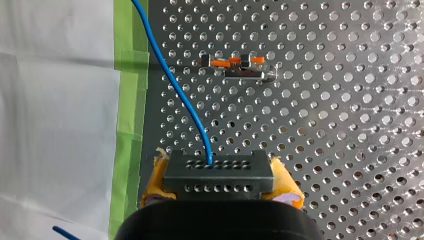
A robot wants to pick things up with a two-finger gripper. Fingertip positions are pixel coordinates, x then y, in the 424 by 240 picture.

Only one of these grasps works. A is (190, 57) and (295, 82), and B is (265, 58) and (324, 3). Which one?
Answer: A

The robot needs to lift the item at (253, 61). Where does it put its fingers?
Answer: [[240, 86], [242, 42]]

